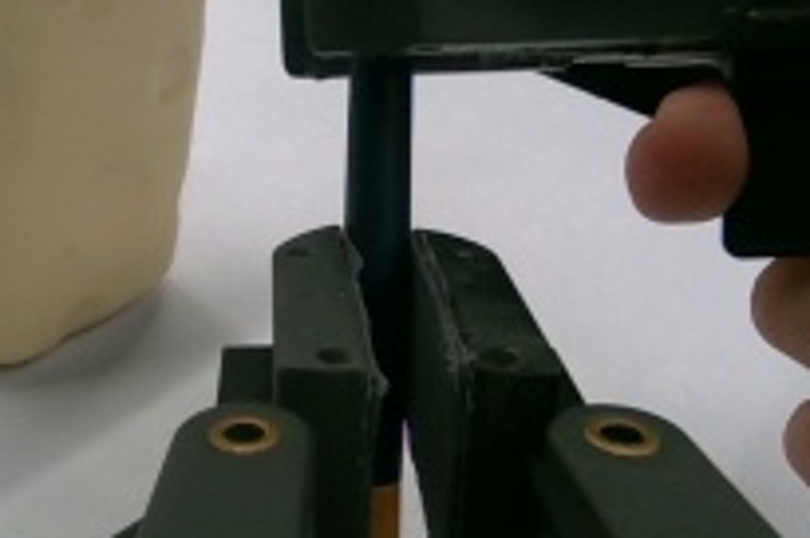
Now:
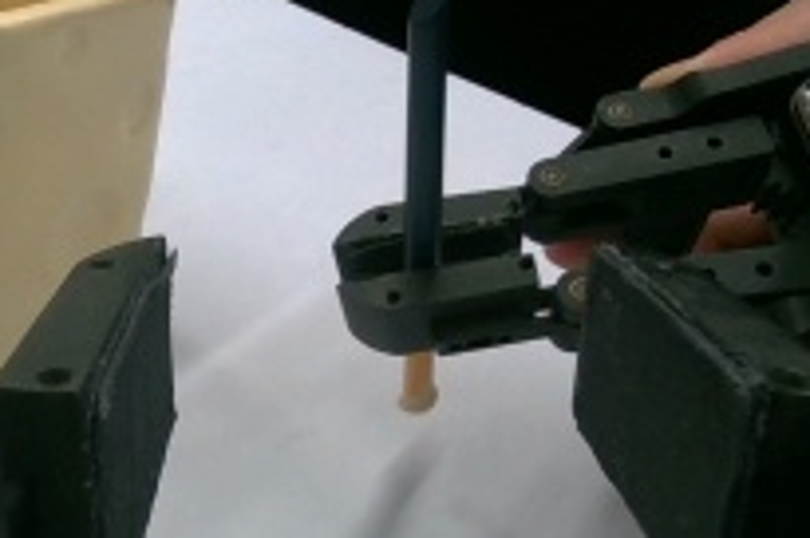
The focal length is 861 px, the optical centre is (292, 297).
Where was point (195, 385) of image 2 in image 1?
hidden
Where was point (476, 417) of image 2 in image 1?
hidden
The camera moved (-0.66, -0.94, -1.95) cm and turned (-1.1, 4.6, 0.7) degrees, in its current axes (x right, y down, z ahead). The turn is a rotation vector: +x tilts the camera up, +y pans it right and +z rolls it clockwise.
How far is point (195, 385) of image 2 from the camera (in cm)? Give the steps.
In image 1: hidden, so can't triangulate
Depth by eye ~ 26.7 cm
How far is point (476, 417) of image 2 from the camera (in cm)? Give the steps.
In image 1: hidden, so can't triangulate
Depth by eye ~ 28.3 cm
